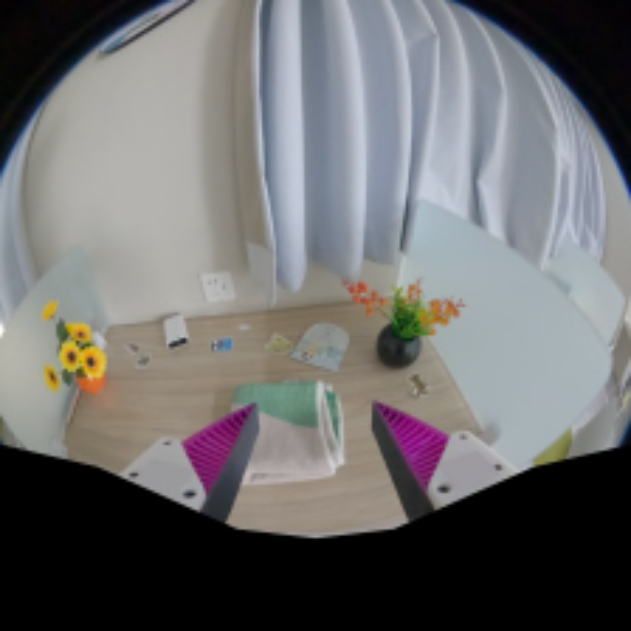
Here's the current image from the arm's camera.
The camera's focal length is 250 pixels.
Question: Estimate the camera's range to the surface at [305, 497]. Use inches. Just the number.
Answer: 12.4

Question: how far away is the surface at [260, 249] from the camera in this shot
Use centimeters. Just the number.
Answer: 45.8

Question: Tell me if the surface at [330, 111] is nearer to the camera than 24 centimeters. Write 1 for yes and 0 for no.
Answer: 0

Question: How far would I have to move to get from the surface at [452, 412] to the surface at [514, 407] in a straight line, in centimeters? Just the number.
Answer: 15.3

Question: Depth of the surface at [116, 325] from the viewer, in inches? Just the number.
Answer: 24.9

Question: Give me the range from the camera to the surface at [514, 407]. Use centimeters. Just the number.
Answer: 29.6

